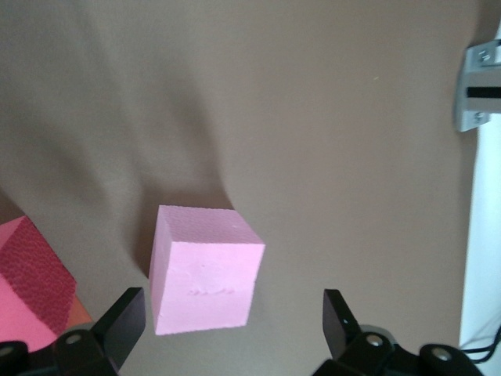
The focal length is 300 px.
1. Sweeping across the picture rightward, which of the loose pink cube at (204, 269) or the red block at (34, 270) gets touched first?
the red block
2. Dragging a cursor across the photo from the left edge to the right edge, which would it pass first, the loose pink cube at (204, 269) or the red block at (34, 270)?
the red block
